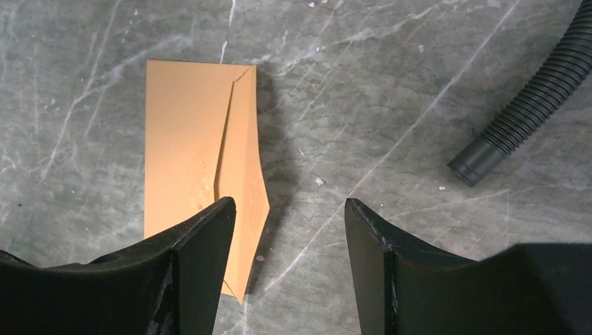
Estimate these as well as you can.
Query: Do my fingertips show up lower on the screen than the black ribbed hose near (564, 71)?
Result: Yes.
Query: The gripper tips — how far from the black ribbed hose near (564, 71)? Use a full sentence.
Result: The gap from the gripper tips to the black ribbed hose near (564, 71) is around 188 mm.
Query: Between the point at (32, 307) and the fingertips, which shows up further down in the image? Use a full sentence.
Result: The point at (32, 307) is further down in the image.
